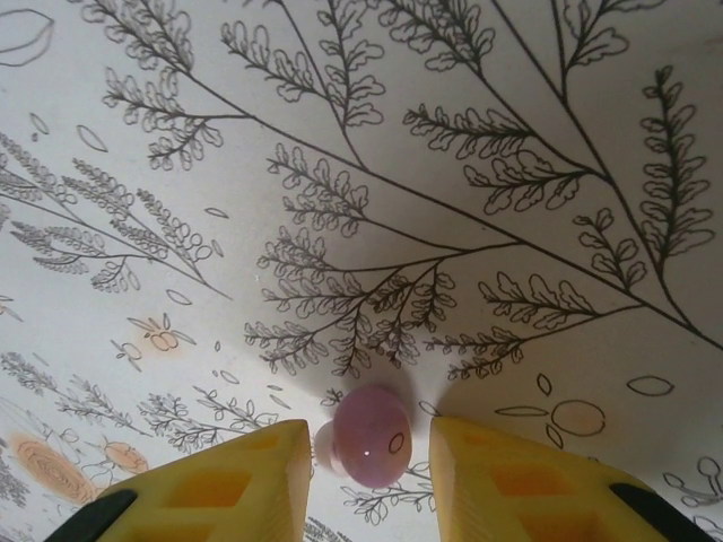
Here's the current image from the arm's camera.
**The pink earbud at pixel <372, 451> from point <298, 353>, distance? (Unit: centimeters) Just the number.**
2.6

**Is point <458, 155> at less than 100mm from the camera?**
Yes

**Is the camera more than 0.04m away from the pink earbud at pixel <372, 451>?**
Yes

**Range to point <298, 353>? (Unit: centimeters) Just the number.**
9.7

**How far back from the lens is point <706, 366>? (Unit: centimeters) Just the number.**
6.8

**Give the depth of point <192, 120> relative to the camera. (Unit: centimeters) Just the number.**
7.7

